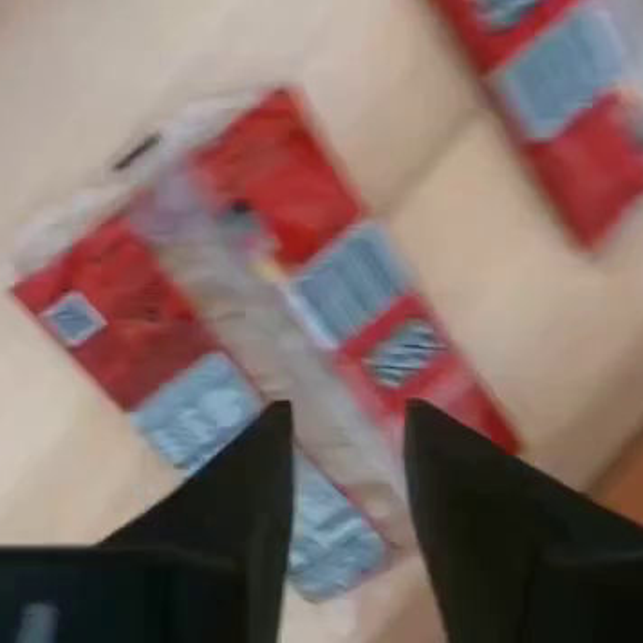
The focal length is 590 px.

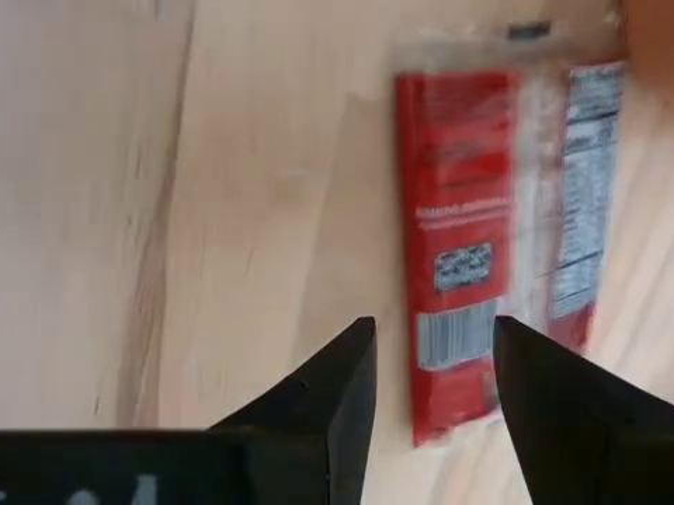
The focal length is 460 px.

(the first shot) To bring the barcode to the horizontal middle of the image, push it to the left.
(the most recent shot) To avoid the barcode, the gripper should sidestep left.
